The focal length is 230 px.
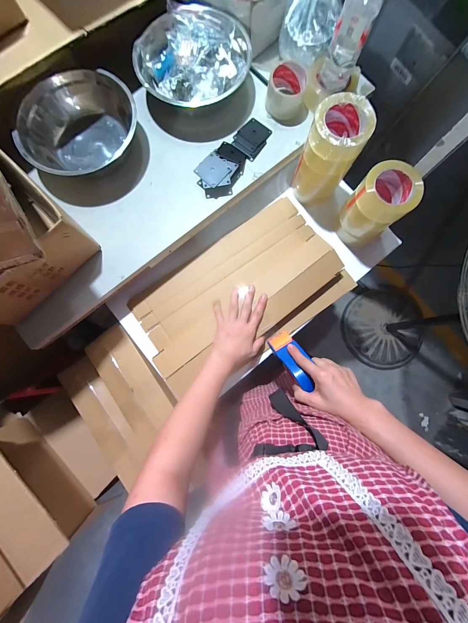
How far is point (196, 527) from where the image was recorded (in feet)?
0.731

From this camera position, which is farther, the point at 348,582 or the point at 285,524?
the point at 285,524

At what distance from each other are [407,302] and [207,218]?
1.349 metres

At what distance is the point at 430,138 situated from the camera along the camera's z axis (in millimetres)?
624

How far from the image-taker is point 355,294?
1.339 meters

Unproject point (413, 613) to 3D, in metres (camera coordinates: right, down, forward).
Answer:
(0.107, 0.180, 0.139)

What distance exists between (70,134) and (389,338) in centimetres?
151.1

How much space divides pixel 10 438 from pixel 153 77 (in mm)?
915

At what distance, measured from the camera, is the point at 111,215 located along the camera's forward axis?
52.7cm

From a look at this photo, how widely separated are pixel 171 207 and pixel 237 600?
1.957ft

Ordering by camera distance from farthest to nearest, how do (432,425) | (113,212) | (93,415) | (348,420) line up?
(432,425) → (93,415) → (113,212) → (348,420)

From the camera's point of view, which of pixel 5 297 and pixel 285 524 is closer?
pixel 285 524

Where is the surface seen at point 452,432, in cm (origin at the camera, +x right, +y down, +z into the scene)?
(110.5, 61.4, 118.7)

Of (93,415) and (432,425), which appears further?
(432,425)

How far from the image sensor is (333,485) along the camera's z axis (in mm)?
219

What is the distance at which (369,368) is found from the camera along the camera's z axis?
1270mm

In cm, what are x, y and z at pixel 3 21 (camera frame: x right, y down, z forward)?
(-40.4, -51.0, 41.2)

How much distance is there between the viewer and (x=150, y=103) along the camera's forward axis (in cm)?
56.5

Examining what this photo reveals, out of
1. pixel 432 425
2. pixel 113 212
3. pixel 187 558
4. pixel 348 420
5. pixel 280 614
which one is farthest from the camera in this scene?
pixel 432 425

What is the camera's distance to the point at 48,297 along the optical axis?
1.625 feet

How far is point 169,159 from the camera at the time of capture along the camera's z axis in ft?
1.789

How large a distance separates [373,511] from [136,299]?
57.1cm

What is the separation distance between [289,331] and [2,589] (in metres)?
0.683
